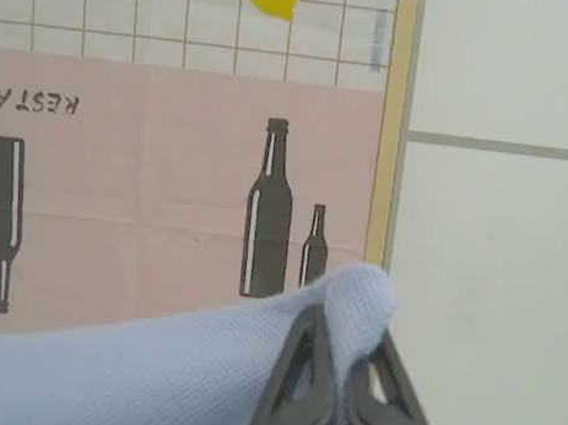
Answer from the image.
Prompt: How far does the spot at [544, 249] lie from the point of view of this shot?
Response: 668 mm

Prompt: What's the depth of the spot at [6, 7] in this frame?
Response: 628 mm

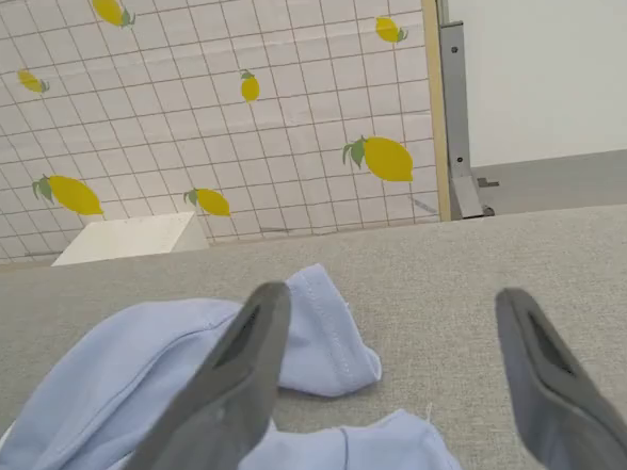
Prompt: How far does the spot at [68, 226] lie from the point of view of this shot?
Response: 1087 mm

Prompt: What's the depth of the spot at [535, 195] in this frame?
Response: 1078 mm

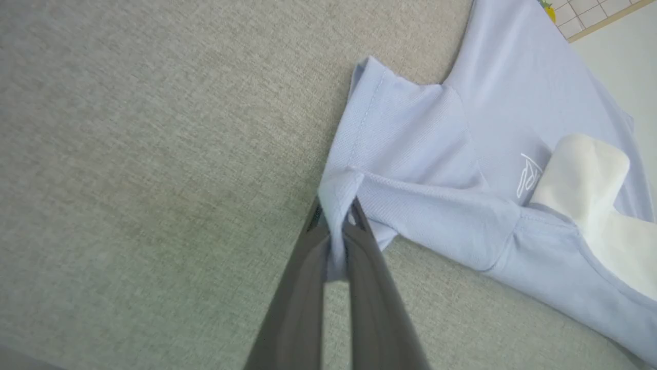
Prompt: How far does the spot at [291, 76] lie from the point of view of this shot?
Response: 129 mm

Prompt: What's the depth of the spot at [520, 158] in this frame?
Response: 187 mm

